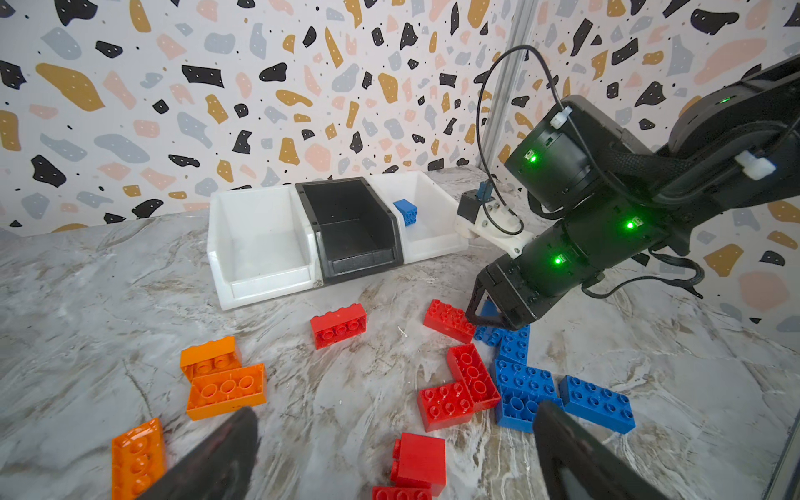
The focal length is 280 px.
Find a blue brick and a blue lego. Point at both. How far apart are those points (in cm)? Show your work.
Blue brick: pixel (518, 377), depth ≈ 30.7 cm
Blue lego: pixel (593, 403), depth ≈ 29.4 cm
Difference in the image plane ≈ 7.6 cm
Depth difference = 30.7 - 29.4 = 1.3 cm
Straight-line distance = sqrt(difference in the image plane^2 + depth difference^2) = sqrt(7.6^2 + 1.3^2) = 7.7 cm
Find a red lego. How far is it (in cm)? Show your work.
Location: (343, 323)
Edge pixels: (313, 333), (366, 316)
Span in the image = sqrt((366 - 313)^2 + (333 - 316)^2) = 56 px
Actual span ≈ 6.8 cm
Distance = focal length * actual span / span in the image = 280 * 6.8 / 56 = 34.0 cm
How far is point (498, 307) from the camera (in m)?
0.29
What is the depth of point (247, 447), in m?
0.09
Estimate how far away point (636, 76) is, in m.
0.54
